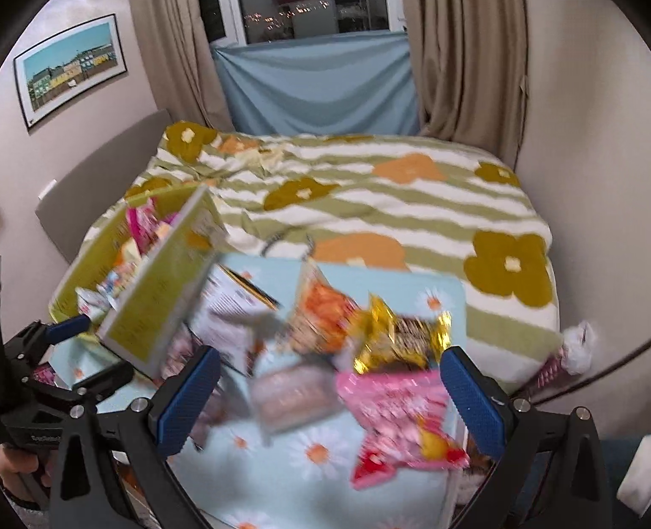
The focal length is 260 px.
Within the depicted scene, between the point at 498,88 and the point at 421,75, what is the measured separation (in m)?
0.39

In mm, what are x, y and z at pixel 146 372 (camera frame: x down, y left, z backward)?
(140, 239, -263)

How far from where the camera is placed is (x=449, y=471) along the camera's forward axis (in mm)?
171

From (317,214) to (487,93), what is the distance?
3.443 ft

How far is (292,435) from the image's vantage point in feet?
0.77

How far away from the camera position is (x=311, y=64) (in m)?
1.13

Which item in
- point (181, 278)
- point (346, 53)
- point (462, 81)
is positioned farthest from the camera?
point (346, 53)

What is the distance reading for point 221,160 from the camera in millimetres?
1049

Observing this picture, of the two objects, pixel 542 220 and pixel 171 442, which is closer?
pixel 171 442

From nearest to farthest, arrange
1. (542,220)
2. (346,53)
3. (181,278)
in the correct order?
(181,278), (542,220), (346,53)

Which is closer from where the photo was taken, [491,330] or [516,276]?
[491,330]

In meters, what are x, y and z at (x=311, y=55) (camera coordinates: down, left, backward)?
(-1.157, 0.083, -1.086)

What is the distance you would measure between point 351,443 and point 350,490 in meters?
0.06

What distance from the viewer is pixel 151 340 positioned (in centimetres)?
27.6

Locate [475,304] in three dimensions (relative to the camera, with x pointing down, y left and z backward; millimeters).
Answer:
(85, -331, -502)

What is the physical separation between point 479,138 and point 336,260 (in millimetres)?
1064

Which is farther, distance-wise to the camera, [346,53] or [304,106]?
[304,106]

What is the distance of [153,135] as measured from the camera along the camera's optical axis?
1180 mm

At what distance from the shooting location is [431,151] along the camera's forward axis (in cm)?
93.0

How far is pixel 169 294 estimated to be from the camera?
0.31 meters

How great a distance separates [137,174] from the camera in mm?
1108

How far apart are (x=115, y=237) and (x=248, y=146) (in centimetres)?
90.5

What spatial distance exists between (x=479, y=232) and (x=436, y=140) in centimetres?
69.2
